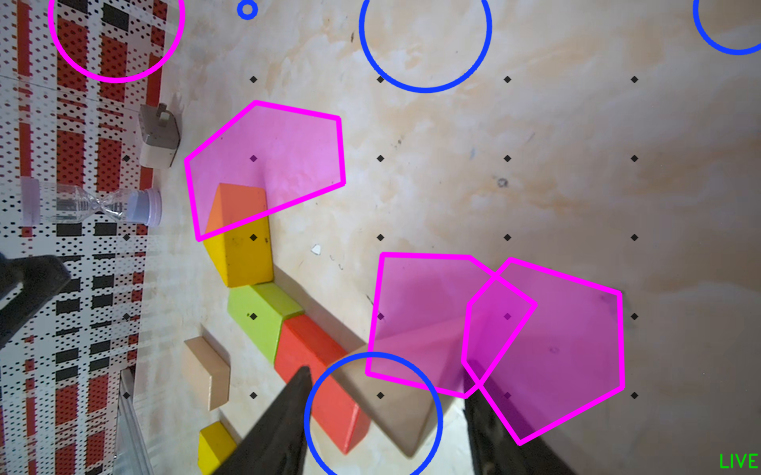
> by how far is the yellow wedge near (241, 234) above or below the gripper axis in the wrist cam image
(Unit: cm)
up 1.6 cm
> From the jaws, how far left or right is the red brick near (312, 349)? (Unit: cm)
left 3.4 cm
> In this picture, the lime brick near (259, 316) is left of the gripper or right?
left
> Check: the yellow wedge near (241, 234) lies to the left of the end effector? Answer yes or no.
yes
